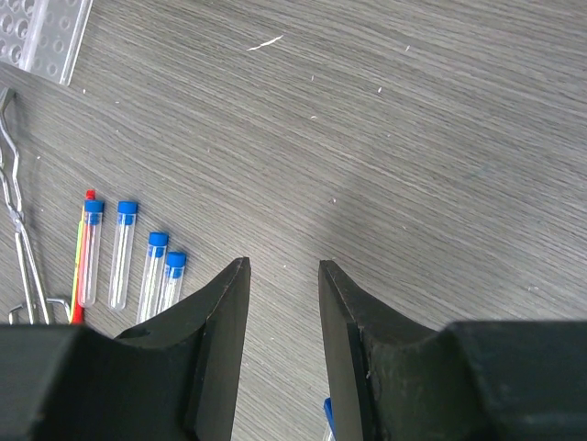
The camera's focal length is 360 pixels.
Query: Pixel (451, 282) is how far from the camera?
[A] 17.3 in
[B] 11.7 in
[C] 5.4 in
[D] 7.9 in
Result: [D] 7.9 in
Query: What's the z-distance of pixel (318, 390) from the camera?
[A] 9.0 in
[B] 4.9 in
Result: [A] 9.0 in
Query: For this image, is the camera closer to pixel (490, 341) or not, when compared with pixel (524, 50)?
[A] No
[B] Yes
Result: [B] Yes
